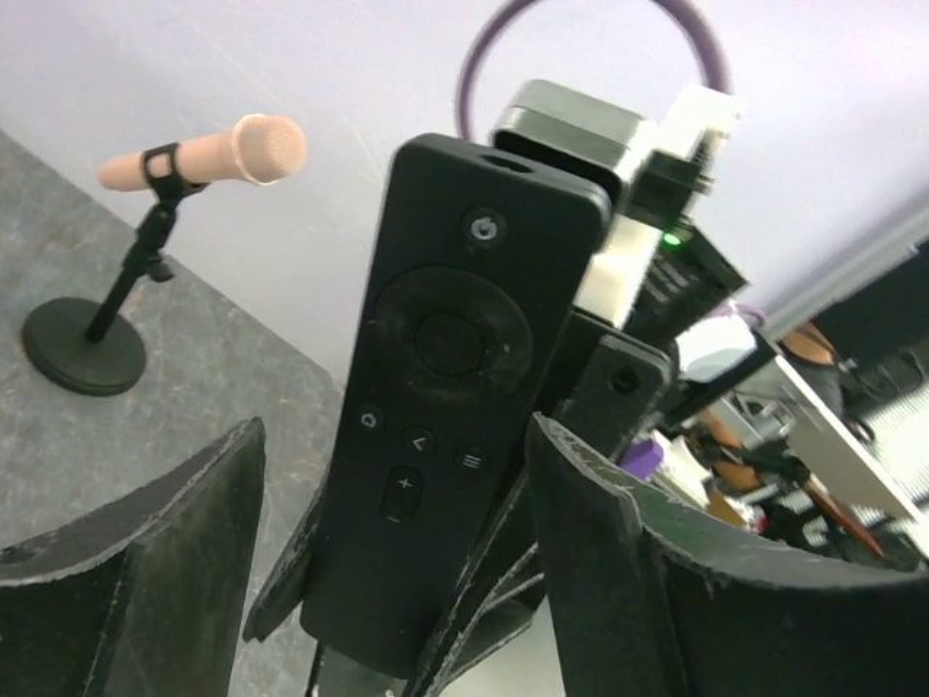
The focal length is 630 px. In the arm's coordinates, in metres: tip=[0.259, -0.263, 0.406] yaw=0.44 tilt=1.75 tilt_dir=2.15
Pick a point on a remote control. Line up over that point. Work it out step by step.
Remote control: at (495, 221)
Going straight down, the gripper lands at: (363, 460)
Offset right in the picture: about -0.018 m (measured in the arm's xy plane; from this camera angle, the point appears right of the landing spot)
Offset up in the picture: about -0.001 m
Picture right, in the arm's axes = (cos(yaw), sin(yaw)) = (cos(0.44), sin(0.44)) = (0.905, 0.426)
Picture up, in the arm's axes = (-sin(yaw), cos(yaw)) = (-0.426, 0.905)
Move = offset right * picture right + offset up * picture up = -0.018 * (0.905, 0.426) + (-0.001) * (-0.426, 0.905) = (-0.016, -0.009) m
Goal = tip + move = (0.259, -0.263) + (-0.016, -0.009) = (0.243, -0.272) m
Distance to move = sqrt((-0.016)^2 + (-0.009)^2) = 0.018 m
Lined up to begin with (within 0.02 m)? 0.018 < 0.02, so yes
